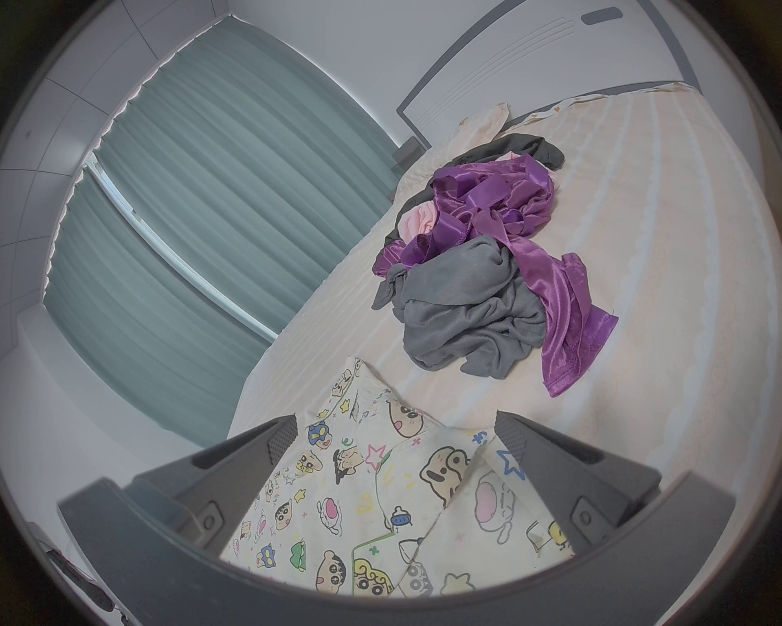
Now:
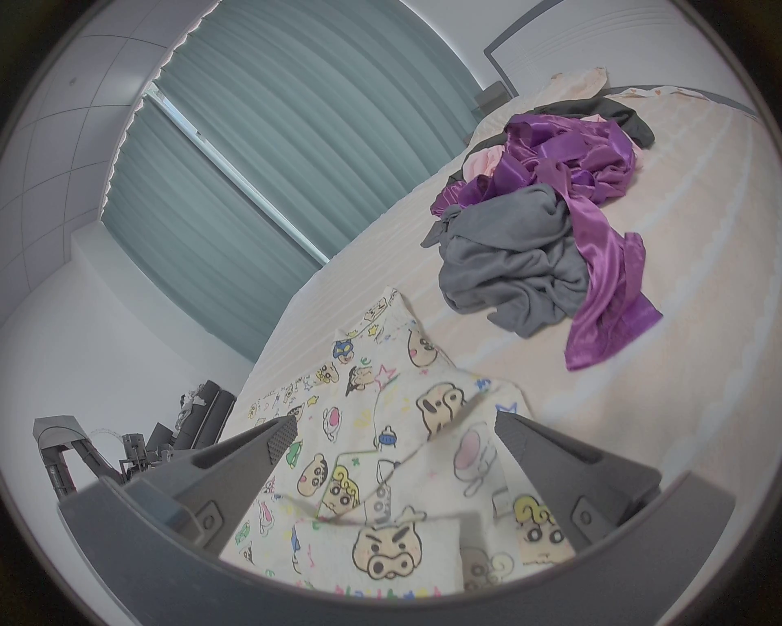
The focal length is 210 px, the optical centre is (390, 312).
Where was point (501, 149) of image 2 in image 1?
[431, 205]
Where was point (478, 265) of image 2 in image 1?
[442, 325]
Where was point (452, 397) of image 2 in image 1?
[456, 460]
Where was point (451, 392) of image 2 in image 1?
[452, 455]
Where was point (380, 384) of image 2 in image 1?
[373, 465]
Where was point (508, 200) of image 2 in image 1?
[455, 258]
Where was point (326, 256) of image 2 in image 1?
[273, 331]
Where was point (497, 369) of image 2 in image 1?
[485, 417]
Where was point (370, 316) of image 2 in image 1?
[337, 391]
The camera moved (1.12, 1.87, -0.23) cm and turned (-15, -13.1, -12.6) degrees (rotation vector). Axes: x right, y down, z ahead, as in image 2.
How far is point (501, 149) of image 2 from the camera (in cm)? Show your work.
Same point in image 1: (431, 205)
Lens distortion: too large to triangulate
Depth ≈ 24.9 cm
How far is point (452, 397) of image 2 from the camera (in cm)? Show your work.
Same point in image 1: (456, 460)
Lens distortion: too large to triangulate
Depth ≈ 13.7 cm
